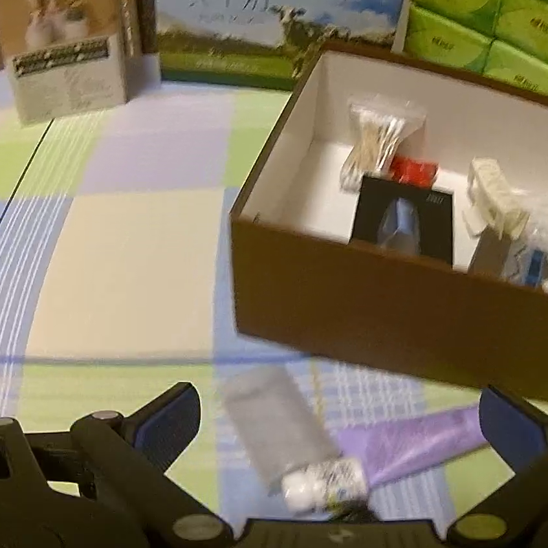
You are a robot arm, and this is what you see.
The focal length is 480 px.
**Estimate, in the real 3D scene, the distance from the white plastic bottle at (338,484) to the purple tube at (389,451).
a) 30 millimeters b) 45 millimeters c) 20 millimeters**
b)

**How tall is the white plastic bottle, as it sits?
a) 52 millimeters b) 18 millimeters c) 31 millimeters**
c)

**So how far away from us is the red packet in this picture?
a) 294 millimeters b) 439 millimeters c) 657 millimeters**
b)

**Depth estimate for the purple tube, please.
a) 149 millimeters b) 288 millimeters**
b)

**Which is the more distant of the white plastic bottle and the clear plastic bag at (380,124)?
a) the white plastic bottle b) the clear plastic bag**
b)

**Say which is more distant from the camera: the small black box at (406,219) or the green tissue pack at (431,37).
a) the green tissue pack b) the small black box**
a)

